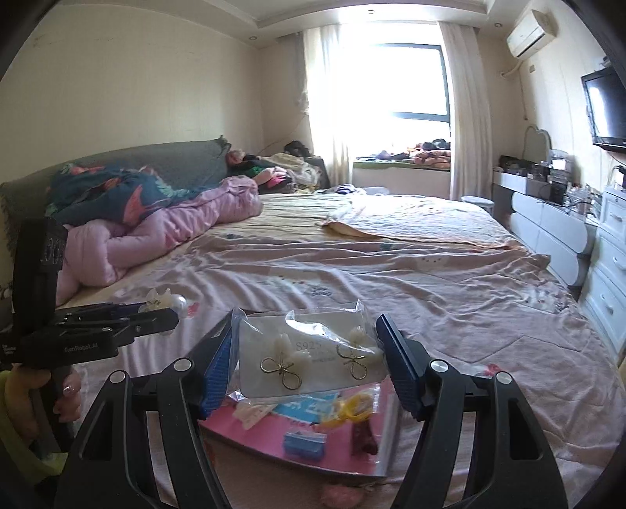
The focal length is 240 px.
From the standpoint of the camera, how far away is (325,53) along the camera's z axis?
2.14 meters

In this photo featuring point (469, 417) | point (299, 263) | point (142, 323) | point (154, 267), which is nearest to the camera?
point (142, 323)

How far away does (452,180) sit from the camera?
223.5cm

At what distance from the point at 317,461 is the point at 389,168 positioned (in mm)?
2872

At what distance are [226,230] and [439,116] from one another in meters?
3.06

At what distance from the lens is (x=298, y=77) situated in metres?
2.48

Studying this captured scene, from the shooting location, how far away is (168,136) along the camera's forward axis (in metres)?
1.69

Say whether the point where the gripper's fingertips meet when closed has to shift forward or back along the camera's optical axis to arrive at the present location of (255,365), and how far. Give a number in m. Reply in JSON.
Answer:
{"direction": "back", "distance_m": 0.036}

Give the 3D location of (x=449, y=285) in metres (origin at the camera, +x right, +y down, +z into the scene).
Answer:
(0.317, 0.063, 0.480)

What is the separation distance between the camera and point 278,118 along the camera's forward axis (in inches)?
109.45

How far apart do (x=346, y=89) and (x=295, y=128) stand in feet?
2.74

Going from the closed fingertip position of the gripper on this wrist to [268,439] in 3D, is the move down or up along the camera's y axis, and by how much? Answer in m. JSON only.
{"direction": "down", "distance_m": 0.176}

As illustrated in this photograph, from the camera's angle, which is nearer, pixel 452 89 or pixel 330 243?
pixel 330 243

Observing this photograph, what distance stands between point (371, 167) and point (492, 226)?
2033 millimetres

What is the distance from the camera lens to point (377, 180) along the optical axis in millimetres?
2694

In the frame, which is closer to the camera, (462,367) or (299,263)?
(462,367)

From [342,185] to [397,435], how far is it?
8.684ft

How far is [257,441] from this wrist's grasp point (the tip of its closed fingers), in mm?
208

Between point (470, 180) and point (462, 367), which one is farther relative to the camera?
point (470, 180)

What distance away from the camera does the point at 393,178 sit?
2.62 meters

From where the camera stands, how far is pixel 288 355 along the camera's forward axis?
3.72 inches

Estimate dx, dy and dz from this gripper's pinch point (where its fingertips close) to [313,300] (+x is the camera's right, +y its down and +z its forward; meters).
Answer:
(0.005, 0.054, 0.369)

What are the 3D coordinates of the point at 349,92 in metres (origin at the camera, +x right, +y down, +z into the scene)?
(0.490, -2.046, 2.449)

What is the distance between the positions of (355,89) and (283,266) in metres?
3.10

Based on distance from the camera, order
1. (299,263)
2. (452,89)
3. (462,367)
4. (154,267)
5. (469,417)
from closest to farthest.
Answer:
(469,417) < (462,367) < (299,263) < (154,267) < (452,89)

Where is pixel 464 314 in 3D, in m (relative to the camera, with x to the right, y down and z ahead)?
(0.293, 0.110, 0.381)

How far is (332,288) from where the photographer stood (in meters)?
0.53
